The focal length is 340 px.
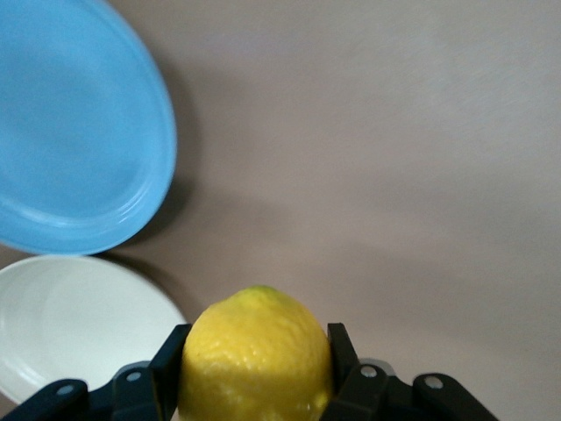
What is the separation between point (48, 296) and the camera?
33.3 cm

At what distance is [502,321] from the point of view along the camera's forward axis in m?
0.324

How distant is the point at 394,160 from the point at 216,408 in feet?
0.717

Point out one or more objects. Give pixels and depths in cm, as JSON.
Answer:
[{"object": "lemon", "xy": [256, 355], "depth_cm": 11.7}]

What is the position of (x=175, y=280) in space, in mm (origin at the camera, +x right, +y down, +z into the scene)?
(-101, 65, 321)

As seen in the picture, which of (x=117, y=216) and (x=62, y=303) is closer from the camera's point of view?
(x=117, y=216)

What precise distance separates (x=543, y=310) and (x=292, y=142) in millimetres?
286

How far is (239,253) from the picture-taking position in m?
0.307

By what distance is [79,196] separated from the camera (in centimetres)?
28.7

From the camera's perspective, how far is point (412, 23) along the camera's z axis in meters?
0.230

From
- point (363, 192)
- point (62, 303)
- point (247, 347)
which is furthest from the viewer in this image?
point (62, 303)

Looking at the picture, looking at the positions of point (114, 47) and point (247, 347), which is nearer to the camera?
point (247, 347)

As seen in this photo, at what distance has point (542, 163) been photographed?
0.872 feet

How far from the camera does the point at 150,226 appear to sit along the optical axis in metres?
0.300

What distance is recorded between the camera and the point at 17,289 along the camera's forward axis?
32.6 centimetres

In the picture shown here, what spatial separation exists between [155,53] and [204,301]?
22.0 centimetres

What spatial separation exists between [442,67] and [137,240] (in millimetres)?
285

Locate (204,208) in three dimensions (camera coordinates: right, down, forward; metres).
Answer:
(-0.067, -0.003, 0.292)
